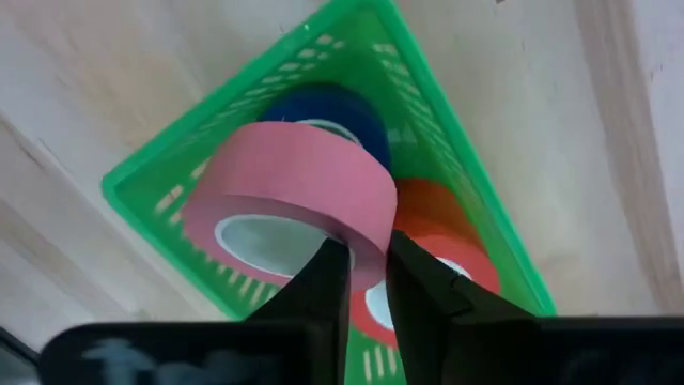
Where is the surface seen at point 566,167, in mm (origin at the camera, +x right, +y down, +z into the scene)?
(108, -11, 165)

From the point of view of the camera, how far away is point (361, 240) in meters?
0.092

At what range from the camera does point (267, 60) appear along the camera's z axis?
0.146 m

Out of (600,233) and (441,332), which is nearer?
(441,332)

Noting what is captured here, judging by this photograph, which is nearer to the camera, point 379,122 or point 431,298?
point 431,298

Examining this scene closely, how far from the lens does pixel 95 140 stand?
174 mm

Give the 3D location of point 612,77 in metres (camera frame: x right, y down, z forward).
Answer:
(0.115, -0.048, 0.145)

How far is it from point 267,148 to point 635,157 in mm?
171

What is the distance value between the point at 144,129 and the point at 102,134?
0.023 metres

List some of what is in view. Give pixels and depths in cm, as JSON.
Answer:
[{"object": "red roll", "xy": [433, 229], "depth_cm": 15.0}, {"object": "blue roll", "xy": [322, 107], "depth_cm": 14.5}]

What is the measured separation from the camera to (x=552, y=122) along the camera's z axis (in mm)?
155

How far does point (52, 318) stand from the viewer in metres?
0.238

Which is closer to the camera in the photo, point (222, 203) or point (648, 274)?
point (222, 203)

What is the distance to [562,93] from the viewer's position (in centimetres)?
14.9

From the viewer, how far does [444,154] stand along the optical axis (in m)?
0.163

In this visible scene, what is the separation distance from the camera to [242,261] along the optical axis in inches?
4.83

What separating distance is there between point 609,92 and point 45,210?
0.291 m

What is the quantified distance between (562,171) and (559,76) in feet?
0.151
